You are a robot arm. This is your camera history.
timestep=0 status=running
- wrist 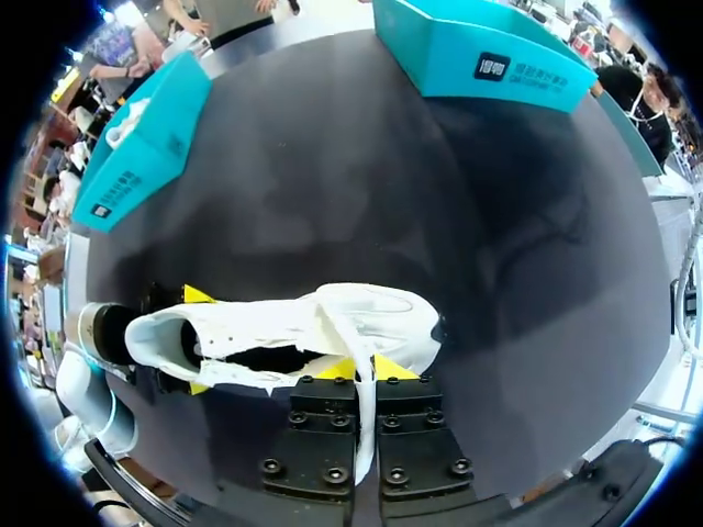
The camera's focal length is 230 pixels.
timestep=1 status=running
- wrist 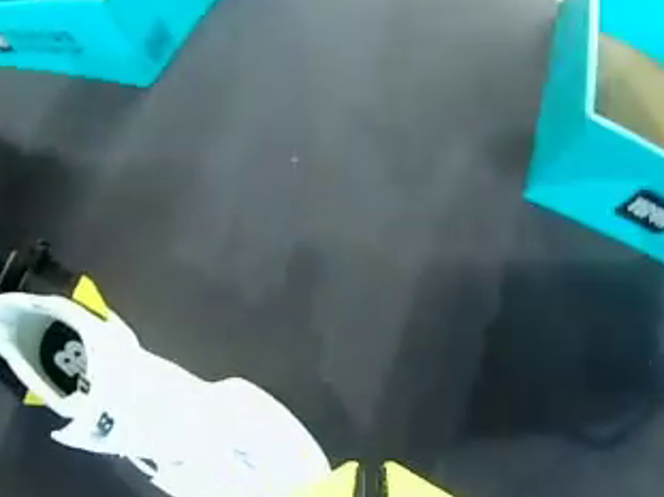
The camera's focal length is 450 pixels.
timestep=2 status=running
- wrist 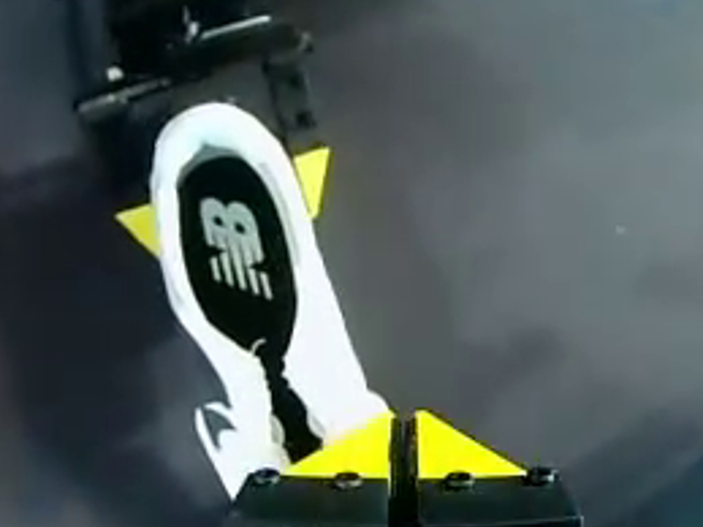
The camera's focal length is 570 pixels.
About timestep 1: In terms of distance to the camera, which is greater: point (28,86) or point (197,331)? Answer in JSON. {"answer": "point (28,86)"}
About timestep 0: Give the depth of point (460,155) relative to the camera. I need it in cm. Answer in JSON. {"answer_cm": 25.1}
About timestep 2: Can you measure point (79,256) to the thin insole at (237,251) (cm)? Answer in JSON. {"answer_cm": 11.9}
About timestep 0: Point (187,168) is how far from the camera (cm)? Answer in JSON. {"answer_cm": 28.1}
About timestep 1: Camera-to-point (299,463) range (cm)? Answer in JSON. {"answer_cm": 30.1}
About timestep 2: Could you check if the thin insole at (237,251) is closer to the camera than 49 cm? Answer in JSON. {"answer": true}
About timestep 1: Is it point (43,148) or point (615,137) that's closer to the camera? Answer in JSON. {"answer": "point (615,137)"}
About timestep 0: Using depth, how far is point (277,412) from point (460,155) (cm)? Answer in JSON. {"answer_cm": 38.5}
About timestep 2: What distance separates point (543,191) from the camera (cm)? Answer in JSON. {"answer_cm": 37.0}
